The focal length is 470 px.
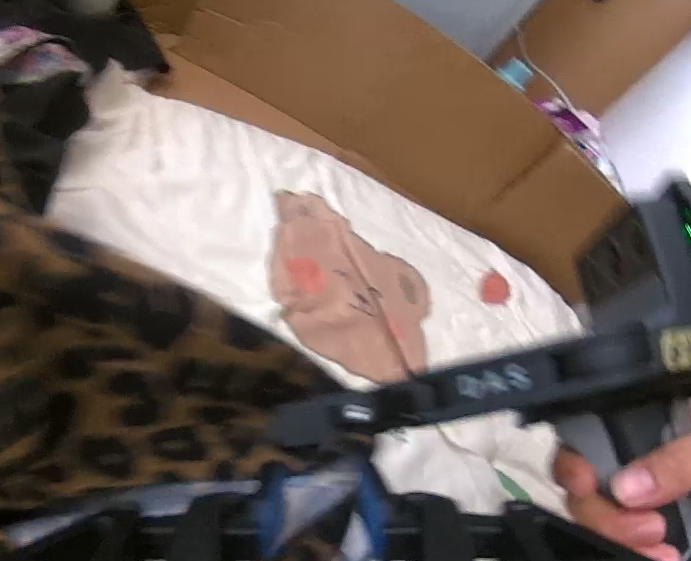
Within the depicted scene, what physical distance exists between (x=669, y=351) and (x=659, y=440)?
0.175 ft

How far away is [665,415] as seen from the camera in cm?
14.4

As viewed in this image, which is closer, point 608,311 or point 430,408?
point 430,408

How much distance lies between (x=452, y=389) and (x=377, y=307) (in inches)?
12.51

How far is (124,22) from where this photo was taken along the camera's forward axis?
48.0 centimetres

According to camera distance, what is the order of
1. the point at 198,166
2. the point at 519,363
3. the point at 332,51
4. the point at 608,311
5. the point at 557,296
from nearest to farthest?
the point at 519,363 < the point at 608,311 < the point at 198,166 < the point at 332,51 < the point at 557,296

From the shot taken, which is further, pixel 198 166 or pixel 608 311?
pixel 198 166

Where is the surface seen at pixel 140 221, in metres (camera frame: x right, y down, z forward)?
(-0.170, -0.055, 0.358)

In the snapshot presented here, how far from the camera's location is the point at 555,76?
788mm

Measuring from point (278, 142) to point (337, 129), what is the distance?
138mm

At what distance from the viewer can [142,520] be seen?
0.079 meters

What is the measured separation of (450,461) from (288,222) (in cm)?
27.6

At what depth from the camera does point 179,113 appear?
465mm

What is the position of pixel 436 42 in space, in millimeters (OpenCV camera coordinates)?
(118, -312, 531)

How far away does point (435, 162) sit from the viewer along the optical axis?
637 mm

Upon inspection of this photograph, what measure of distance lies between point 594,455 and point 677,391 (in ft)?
0.139

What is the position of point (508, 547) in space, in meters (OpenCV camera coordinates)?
(0.034, 0.052, 0.076)

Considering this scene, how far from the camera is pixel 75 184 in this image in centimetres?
33.8

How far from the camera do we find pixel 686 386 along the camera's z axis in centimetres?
13.5

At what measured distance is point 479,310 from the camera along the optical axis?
0.555 m

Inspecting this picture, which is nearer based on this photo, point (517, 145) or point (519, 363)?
point (519, 363)

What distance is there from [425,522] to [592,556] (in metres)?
0.036

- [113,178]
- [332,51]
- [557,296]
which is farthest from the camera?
[557,296]
